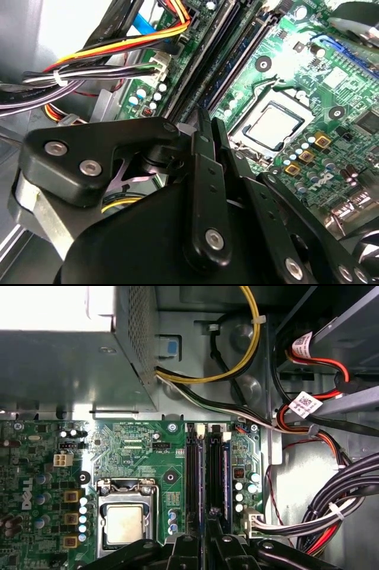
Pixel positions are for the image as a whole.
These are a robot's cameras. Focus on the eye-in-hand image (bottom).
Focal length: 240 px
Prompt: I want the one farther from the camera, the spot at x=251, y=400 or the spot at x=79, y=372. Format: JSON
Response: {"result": "spot at x=251, y=400"}

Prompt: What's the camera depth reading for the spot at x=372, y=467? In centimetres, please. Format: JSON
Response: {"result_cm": 14.7}

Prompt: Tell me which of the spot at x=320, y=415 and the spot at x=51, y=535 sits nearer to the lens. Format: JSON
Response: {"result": "spot at x=320, y=415"}

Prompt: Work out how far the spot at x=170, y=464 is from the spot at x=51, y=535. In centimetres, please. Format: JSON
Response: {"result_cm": 11.6}

